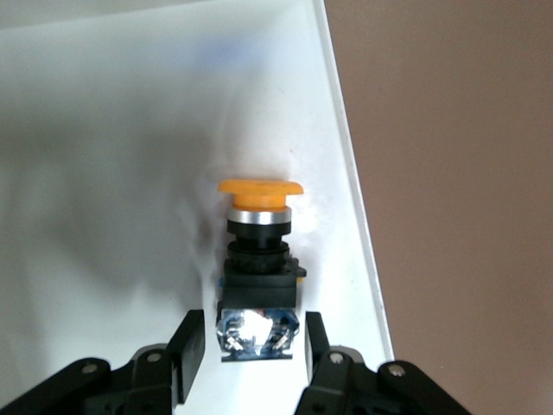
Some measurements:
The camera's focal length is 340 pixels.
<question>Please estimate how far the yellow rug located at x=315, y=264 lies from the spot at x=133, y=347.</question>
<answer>Not in frame.</answer>
